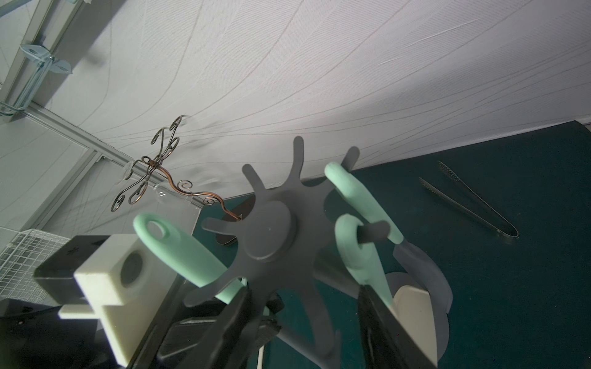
1. Calculate the distance from the surface at 166,135 to the surface at 103,184. Use a full sentence.
The real-world distance between the surface at 166,135 and the surface at 103,184 is approximately 283 millimetres.
2. How far does the surface at 453,60 sit from the surface at 227,344? Use a full sentence.
The distance separating the surface at 227,344 and the surface at 453,60 is roughly 461 millimetres.
3. Distance between the surface at 493,297 and the surface at 99,129 please
Use a full sentence.
The direct distance between the surface at 493,297 and the surface at 99,129 works out to 995 millimetres.
4. depth of the surface at 493,297
Use a full sentence.
Judging by eye, the surface at 493,297 is 337 millimetres from the camera.
5. The surface at 453,60 vs the surface at 166,135, which is nearer the lens? Use a full sentence.
When the surface at 453,60 and the surface at 166,135 are compared by distance to the camera, the closer is the surface at 453,60.
6. What's the distance from my viewpoint to the surface at 227,344? Use a full sentence.
From the lens, the surface at 227,344 is about 66 millimetres away.
7. Checking: how far is the surface at 103,184 from my camera right now? Use a full sentence.
The camera sees the surface at 103,184 at a depth of 648 millimetres.
